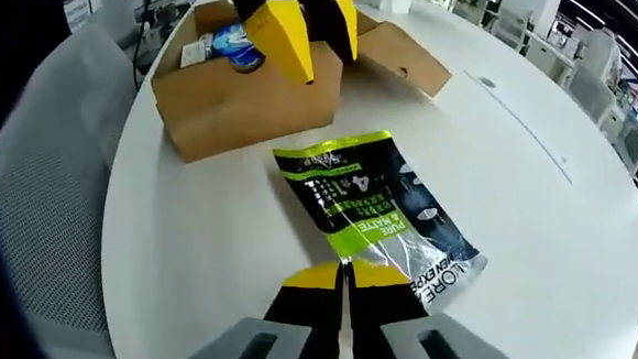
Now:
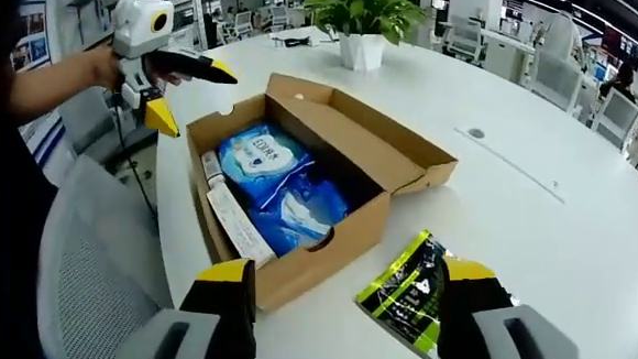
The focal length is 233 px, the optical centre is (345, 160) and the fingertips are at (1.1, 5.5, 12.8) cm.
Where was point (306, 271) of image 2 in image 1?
[226, 102]
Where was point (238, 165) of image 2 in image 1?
[226, 41]
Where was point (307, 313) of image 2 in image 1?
[219, 168]
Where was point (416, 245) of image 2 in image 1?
[369, 139]
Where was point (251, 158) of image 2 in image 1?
[240, 35]
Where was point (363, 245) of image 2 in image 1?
[305, 109]
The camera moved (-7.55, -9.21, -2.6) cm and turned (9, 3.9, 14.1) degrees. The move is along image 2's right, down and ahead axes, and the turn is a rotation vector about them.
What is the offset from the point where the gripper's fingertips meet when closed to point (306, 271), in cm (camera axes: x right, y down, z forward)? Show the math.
Match in image 1: (226, 102)
Lens distortion: too large to triangulate
Depth by eye ≈ 18.6 cm
Right of the camera ≈ -3.5 cm
Down from the camera ≈ 9.8 cm
From the fingertips = (right, down, depth) - fingertips = (-3.5, 9.8, 18.6) - (1.1, 5.5, 12.8) = (-4.6, 4.3, 5.8) cm
Would the fingertips close on that exact spot? no
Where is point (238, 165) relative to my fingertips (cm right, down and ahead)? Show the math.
Match in image 1: (226, 41)
Lens distortion: too large to triangulate
Depth by eye ≈ 31.7 cm
Right of the camera ≈ -15.8 cm
Down from the camera ≈ 0.8 cm
From the fingertips = (right, down, depth) - fingertips = (-15.8, 0.8, 31.7) - (1.1, 5.5, 12.8) = (-16.9, -4.7, 18.9) cm
Would the fingertips close on that exact spot? no
